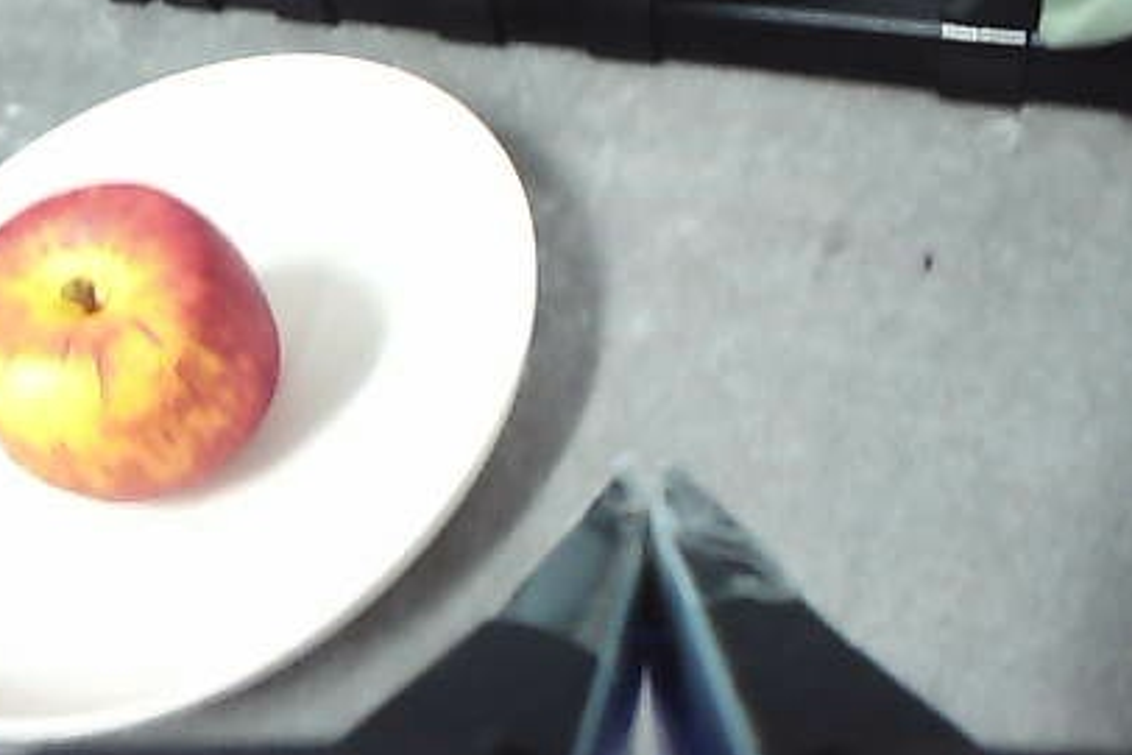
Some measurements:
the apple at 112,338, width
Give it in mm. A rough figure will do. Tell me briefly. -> Approximately 75 mm.
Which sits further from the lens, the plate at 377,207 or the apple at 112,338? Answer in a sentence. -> The farther one is the plate.
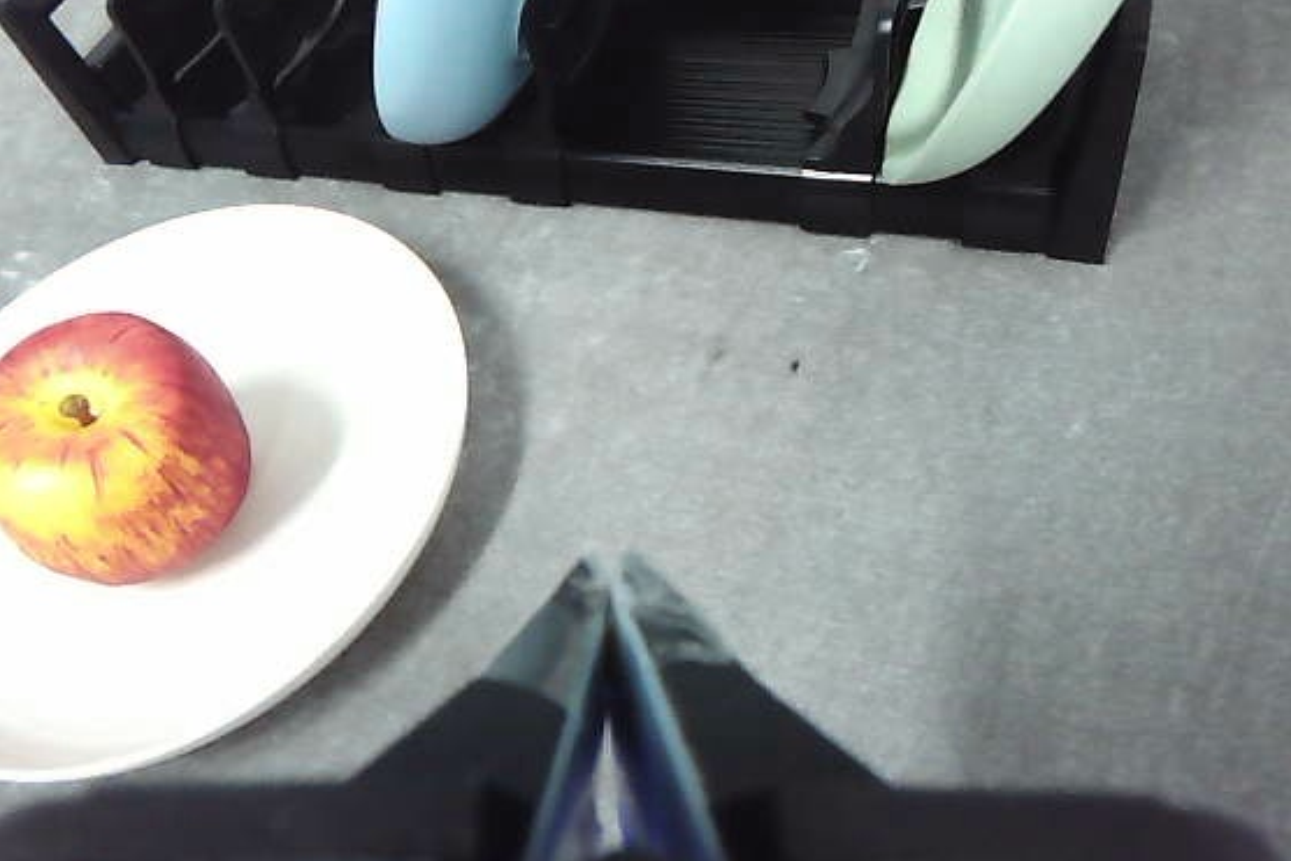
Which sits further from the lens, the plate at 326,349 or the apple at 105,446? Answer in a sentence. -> The farther one is the plate.
